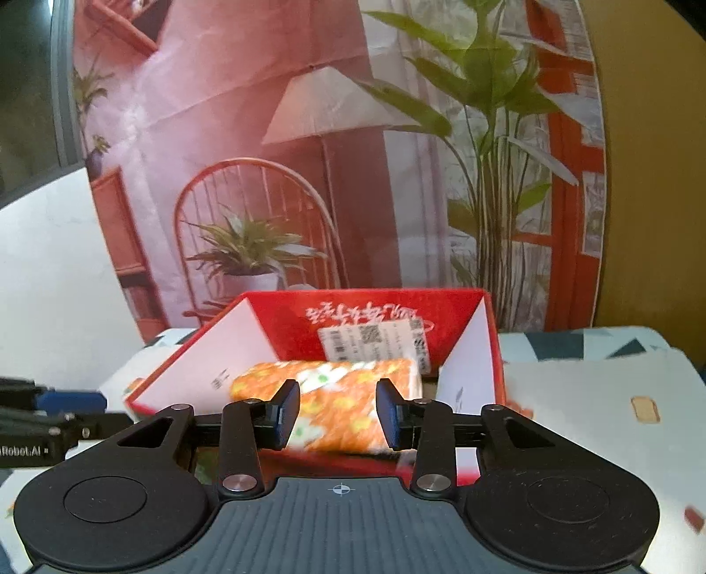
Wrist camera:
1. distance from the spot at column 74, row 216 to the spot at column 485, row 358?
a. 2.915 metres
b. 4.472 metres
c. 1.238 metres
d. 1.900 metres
c.
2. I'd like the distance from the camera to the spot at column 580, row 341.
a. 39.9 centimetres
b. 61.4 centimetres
a.
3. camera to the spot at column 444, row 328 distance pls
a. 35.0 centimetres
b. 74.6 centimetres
a.
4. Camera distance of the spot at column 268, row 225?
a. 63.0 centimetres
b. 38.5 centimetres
a.
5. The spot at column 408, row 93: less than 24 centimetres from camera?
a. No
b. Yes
a.
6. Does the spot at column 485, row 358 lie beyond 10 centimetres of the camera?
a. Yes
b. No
a.
